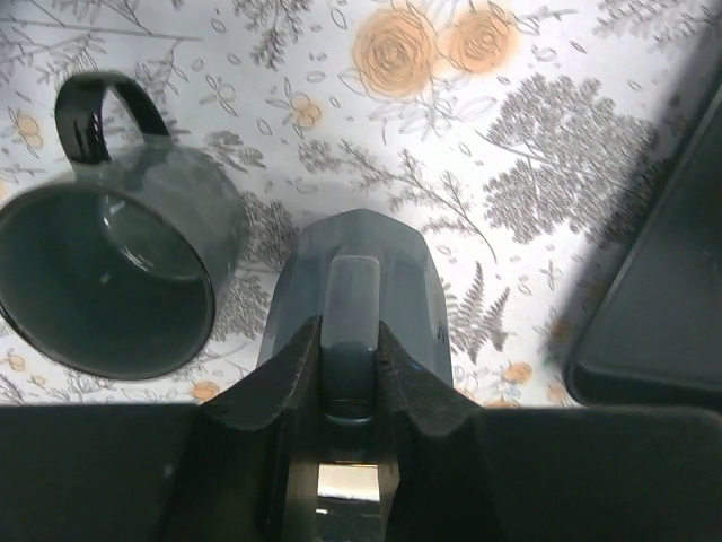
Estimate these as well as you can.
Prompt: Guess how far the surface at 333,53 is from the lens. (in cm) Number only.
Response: 21.2

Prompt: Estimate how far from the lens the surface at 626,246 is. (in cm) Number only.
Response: 24.0

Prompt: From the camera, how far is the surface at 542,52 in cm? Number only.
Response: 21.2

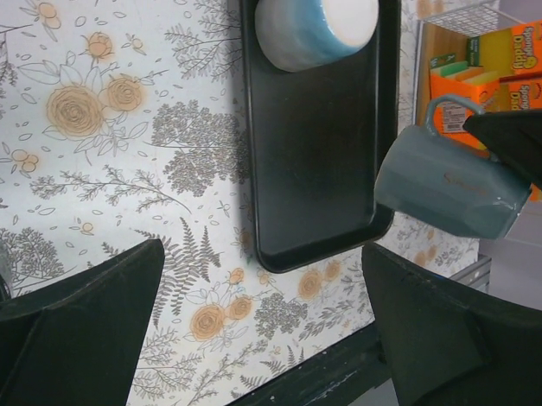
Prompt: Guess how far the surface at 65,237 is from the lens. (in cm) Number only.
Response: 26.8

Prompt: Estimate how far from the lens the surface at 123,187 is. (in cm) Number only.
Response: 29.0

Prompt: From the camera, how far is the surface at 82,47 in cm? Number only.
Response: 25.8

